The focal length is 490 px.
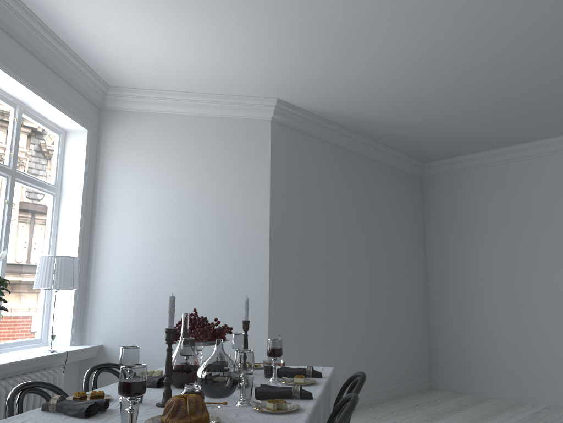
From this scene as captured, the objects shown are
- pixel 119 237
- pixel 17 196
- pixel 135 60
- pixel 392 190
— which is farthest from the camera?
pixel 392 190

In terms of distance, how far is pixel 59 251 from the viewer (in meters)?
4.56

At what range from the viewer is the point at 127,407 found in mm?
1567

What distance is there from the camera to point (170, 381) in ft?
6.42

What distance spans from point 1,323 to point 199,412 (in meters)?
3.00

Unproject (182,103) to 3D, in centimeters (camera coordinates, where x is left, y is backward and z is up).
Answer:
(103, -504, 111)

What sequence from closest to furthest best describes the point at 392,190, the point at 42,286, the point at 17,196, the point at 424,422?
the point at 42,286 → the point at 17,196 → the point at 424,422 → the point at 392,190

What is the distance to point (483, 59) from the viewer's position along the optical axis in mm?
4287

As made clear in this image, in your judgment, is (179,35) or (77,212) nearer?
(179,35)

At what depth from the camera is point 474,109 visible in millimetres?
5412

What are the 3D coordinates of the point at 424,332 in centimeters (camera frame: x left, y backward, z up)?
(-210, -716, -178)

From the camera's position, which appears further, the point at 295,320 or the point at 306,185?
the point at 306,185

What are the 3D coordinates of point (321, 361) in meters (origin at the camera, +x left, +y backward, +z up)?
(-0.45, -5.39, -1.65)

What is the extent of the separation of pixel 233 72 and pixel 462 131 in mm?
3123

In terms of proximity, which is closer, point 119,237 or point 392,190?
point 119,237

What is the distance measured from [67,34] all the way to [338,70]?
2.33 metres

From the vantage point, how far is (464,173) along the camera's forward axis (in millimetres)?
7205

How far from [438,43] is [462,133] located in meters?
2.38

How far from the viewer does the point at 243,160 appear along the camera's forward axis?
201 inches

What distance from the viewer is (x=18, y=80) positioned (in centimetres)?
370

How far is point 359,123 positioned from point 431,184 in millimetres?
2275

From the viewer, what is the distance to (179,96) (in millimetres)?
4996

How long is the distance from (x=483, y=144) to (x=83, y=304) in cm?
531
